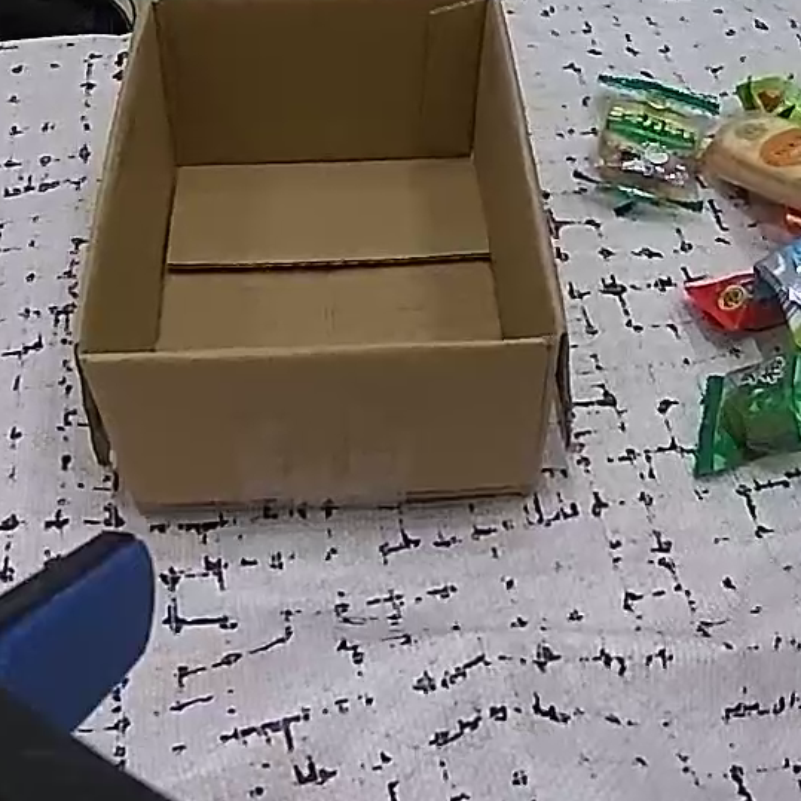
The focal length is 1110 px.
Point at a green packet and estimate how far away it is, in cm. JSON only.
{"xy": [766, 409], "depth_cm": 41.6}
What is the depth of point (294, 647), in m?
0.358
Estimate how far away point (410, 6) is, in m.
0.477
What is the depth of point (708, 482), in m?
0.427
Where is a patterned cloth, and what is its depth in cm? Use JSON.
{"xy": [624, 650], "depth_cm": 34.9}
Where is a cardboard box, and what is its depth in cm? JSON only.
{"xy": [320, 300], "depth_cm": 47.0}
